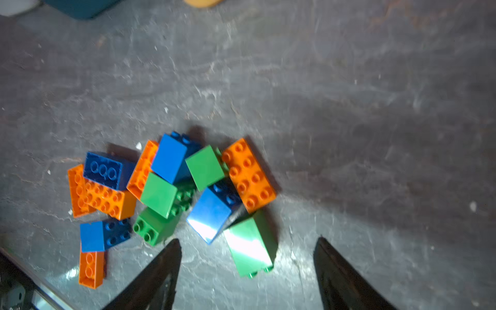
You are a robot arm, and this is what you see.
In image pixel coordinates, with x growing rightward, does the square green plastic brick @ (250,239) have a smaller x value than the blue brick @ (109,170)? no
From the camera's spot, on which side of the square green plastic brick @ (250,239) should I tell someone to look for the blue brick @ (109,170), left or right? left
